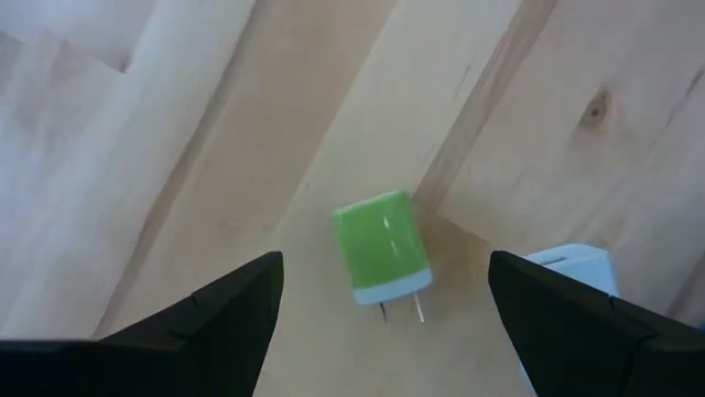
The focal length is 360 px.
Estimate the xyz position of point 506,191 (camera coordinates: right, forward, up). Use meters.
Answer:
(0.062, 0.146, 0.004)

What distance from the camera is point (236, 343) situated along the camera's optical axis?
7.5 cm

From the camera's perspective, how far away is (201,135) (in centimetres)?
14.9

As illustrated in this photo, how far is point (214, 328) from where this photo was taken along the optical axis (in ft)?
0.213

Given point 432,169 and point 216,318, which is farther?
point 432,169

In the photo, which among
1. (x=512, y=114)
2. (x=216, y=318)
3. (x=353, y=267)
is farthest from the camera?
(x=512, y=114)

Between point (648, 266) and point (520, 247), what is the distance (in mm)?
53

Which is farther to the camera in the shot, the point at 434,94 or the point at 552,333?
the point at 434,94

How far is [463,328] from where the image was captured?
0.150 meters

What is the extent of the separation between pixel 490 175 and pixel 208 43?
0.420 ft

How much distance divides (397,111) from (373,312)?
8.4cm

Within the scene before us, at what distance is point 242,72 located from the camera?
146mm

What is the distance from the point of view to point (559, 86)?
5.60 inches

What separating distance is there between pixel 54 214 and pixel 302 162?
0.111m

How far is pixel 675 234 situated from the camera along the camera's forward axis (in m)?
0.144

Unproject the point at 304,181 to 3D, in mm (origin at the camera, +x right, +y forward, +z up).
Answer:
(-21, 149, 8)

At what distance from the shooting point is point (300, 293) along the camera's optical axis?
0.152m

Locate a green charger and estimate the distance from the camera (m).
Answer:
(381,248), 0.122 m
